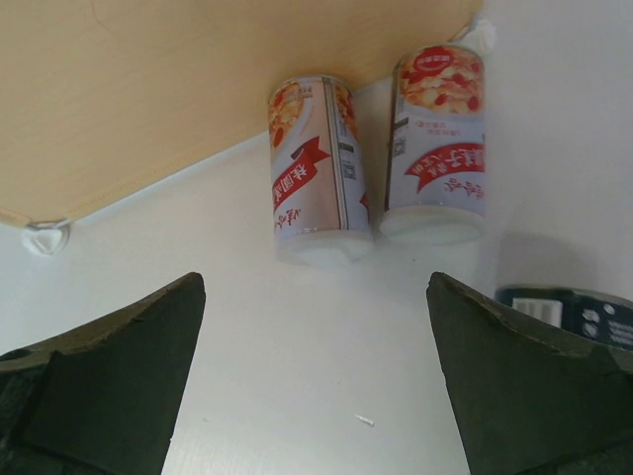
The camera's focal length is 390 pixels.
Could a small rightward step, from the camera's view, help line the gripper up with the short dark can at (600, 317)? yes
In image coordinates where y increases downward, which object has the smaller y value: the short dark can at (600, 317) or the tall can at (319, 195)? the tall can
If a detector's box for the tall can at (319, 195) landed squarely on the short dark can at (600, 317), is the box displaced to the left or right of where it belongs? right
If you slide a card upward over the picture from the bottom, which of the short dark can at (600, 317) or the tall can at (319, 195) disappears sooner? the short dark can
